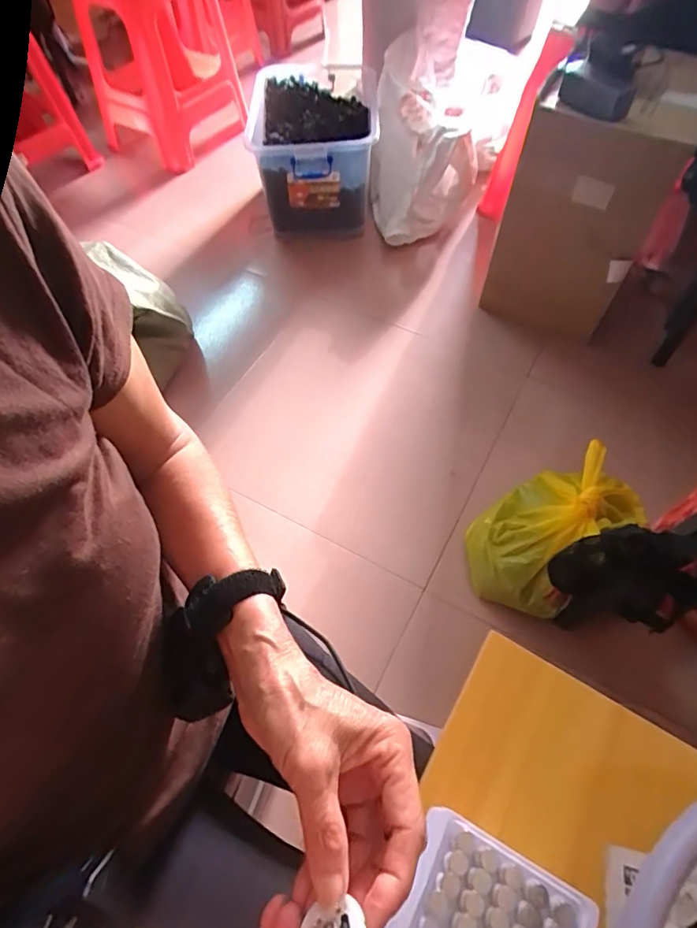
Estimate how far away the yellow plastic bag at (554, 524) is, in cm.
91.6
